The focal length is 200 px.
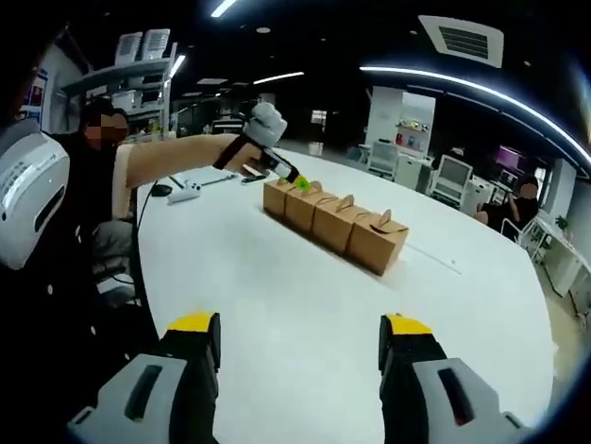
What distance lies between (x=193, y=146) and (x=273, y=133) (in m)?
0.15

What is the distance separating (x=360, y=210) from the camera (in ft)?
1.45

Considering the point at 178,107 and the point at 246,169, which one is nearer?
the point at 246,169

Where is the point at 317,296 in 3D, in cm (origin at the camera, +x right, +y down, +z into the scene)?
(3.7, 12.6, 32.2)

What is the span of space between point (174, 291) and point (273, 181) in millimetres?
389

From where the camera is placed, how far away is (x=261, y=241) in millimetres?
451

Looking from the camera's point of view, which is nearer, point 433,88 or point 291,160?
point 291,160

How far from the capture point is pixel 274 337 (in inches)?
9.75

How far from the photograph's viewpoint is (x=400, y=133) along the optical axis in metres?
3.36

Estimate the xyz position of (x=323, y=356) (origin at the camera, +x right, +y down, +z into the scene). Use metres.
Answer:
(0.037, 0.182, 0.224)

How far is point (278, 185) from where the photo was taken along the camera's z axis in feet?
1.76

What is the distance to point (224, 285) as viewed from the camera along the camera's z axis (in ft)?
1.06

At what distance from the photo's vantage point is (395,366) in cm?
5.9

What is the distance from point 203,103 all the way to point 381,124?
520.6cm

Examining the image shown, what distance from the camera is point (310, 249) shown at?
437mm

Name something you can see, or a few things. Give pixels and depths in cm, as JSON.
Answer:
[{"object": "white table", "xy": [277, 307], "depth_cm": 29.6}]

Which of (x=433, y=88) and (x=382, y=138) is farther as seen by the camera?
(x=382, y=138)

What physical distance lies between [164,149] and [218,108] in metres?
6.11
